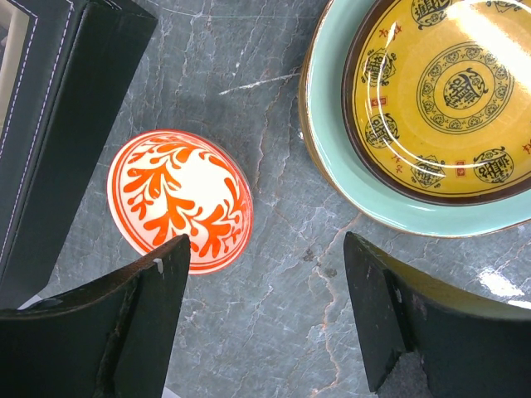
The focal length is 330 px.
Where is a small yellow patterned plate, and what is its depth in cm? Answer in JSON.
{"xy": [436, 94], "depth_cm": 20.6}
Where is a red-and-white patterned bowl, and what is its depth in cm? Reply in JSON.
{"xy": [174, 184], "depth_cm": 28.1}
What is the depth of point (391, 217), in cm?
23.3
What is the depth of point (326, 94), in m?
0.213
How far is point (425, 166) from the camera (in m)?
0.221
